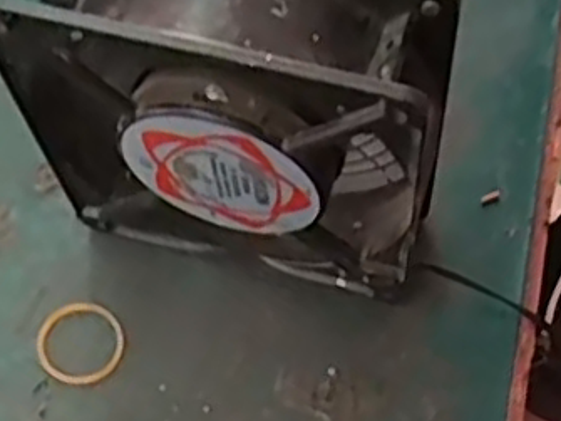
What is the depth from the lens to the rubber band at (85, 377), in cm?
32.5
